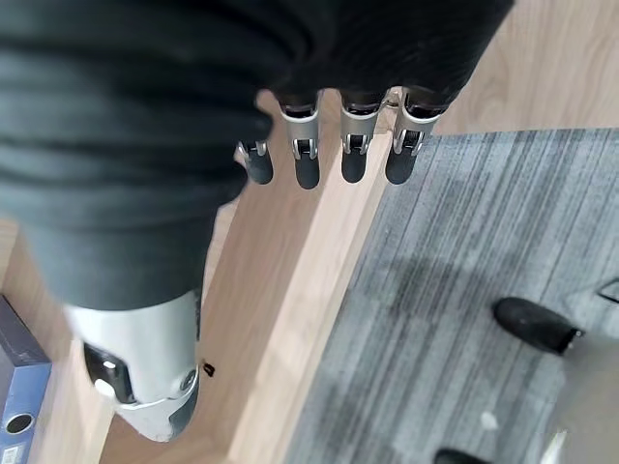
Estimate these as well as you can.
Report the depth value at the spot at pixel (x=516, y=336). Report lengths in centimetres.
Roughly 52.3 centimetres.
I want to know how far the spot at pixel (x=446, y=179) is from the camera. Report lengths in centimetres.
62.3 centimetres from the camera.
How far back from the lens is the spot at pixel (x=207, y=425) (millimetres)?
756 millimetres, roughly.
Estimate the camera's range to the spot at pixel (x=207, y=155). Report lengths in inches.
Around 2.6 inches.
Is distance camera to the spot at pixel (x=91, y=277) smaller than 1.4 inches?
No.
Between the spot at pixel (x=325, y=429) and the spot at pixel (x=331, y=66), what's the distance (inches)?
The distance is about 29.4 inches.
